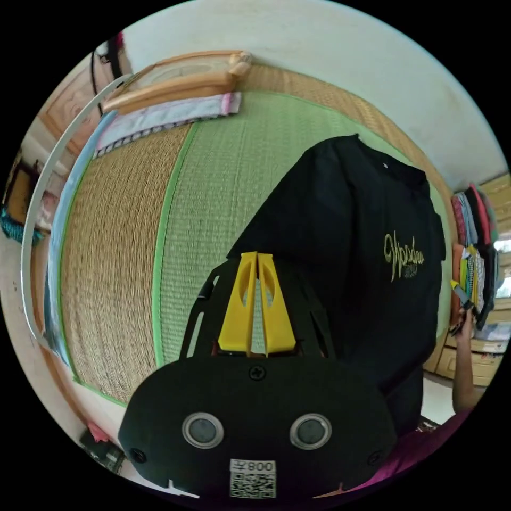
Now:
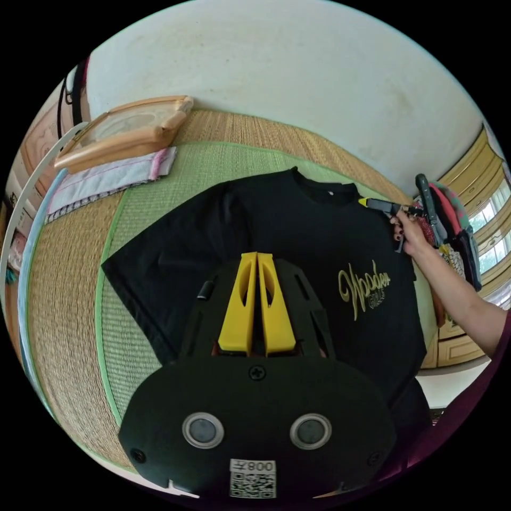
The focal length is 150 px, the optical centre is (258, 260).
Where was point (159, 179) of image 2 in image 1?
[229, 116]
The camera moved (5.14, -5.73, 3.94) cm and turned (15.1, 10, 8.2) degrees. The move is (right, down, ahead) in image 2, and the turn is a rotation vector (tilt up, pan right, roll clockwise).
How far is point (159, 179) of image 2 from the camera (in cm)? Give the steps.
In image 1: (229, 116)
Lens distortion: too large to triangulate
Depth by eye ≈ 22.9 cm
